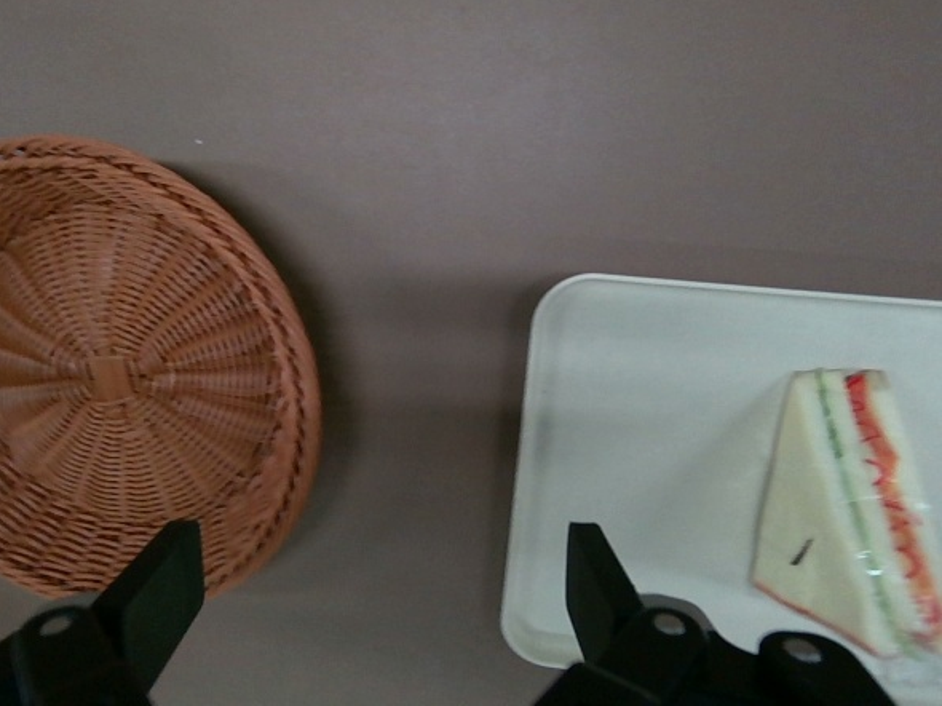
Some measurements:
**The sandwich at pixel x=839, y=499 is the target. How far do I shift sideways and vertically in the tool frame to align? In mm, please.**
226 millimetres right and 63 millimetres down.

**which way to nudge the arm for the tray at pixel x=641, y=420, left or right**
Right.

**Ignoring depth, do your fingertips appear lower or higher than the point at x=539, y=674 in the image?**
Higher.

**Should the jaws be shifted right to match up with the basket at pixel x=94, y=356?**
No.

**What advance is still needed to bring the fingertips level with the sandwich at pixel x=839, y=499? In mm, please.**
152 millimetres.

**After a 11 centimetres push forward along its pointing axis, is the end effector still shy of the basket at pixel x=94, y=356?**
Yes.

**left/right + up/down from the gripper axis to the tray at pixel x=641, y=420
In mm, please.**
140 millimetres right and 39 millimetres down.

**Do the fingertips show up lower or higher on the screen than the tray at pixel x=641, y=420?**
Lower.

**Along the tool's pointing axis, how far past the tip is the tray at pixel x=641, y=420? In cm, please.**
21.3 centimetres.

